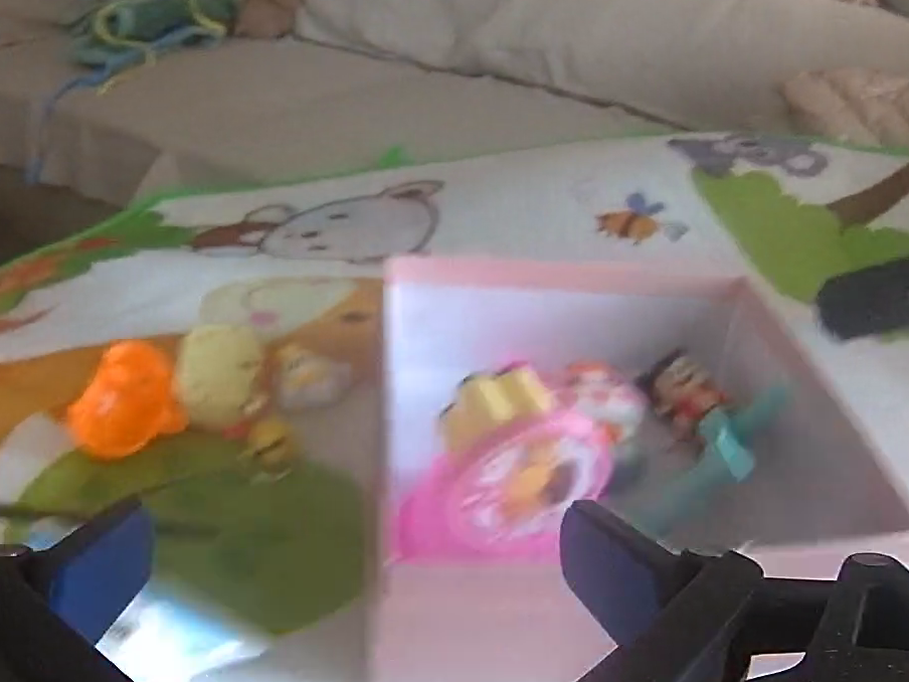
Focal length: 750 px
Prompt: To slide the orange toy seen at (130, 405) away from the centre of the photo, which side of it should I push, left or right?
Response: Right.

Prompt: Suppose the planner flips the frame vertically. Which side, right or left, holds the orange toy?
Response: Left.

